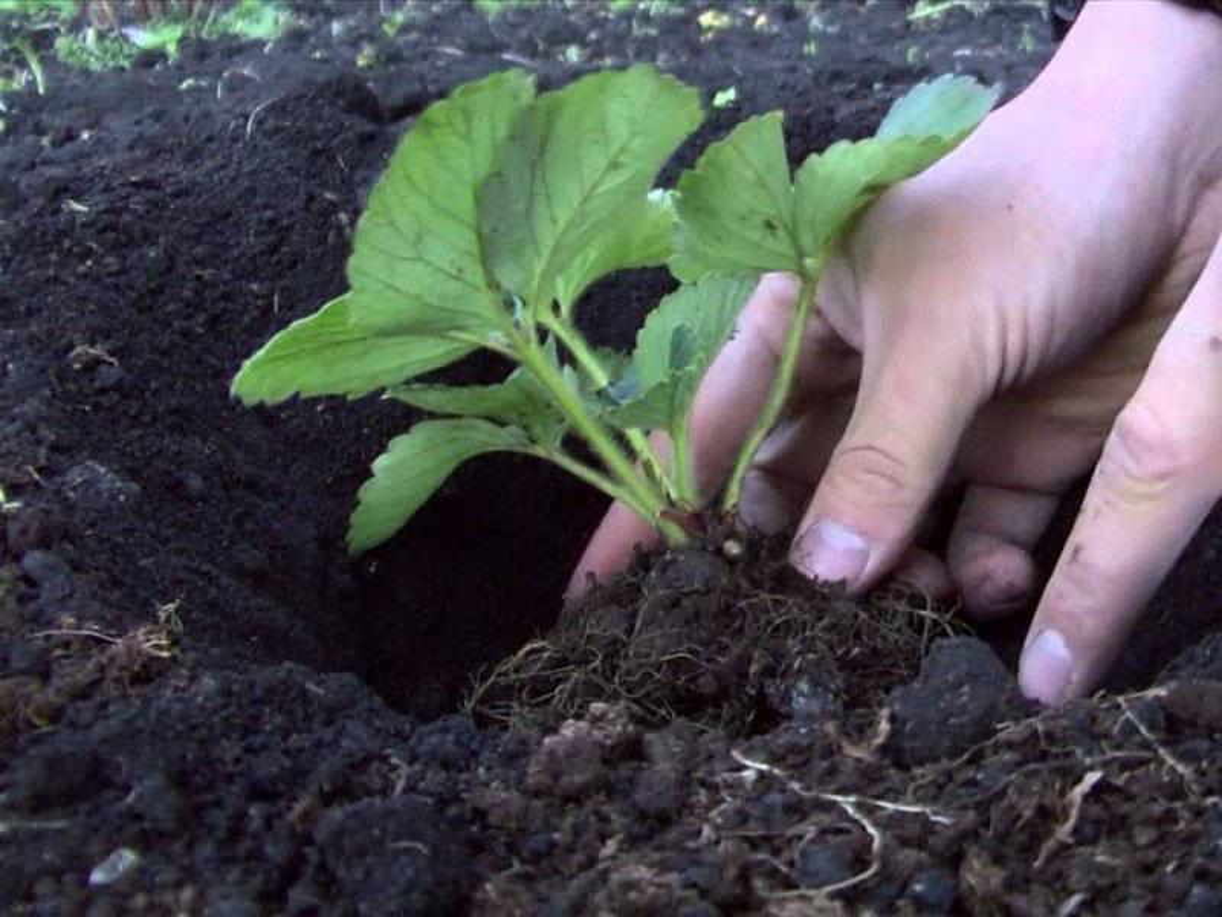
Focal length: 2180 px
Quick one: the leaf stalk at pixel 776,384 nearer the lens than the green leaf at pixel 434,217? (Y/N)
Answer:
N.
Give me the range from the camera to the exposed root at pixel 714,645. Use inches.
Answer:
Approximately 16.2 inches.
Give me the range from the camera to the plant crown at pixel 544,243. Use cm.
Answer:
Approximately 39.2 centimeters.
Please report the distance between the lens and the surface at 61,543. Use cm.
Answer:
Approximately 40.7 centimeters.
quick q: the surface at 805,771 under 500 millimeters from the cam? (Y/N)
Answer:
Y.
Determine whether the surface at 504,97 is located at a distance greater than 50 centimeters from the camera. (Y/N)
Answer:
N.
